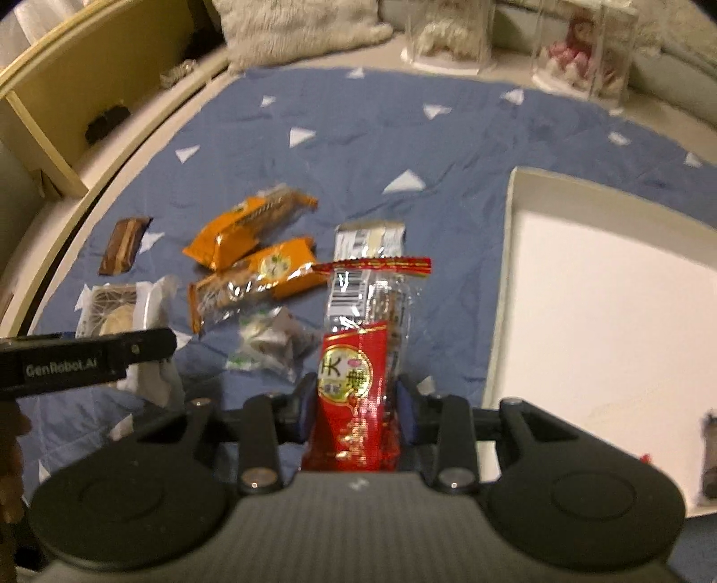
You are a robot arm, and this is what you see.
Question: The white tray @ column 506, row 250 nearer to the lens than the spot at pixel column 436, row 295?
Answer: yep

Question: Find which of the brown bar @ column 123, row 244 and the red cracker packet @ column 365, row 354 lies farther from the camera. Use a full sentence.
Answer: Comparing the red cracker packet @ column 365, row 354 and the brown bar @ column 123, row 244, the more distant object is the brown bar.

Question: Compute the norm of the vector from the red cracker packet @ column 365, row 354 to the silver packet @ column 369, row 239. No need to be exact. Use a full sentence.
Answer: The segment joining the red cracker packet @ column 365, row 354 and the silver packet @ column 369, row 239 has a length of 19 cm.

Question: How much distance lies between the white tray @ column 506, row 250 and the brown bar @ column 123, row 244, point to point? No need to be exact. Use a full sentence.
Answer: In the real scene, the white tray @ column 506, row 250 and the brown bar @ column 123, row 244 are separated by 41 cm, point to point.

